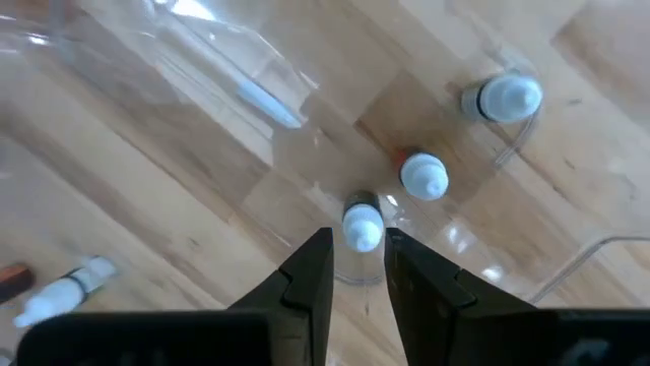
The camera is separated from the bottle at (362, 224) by 14.2 cm.
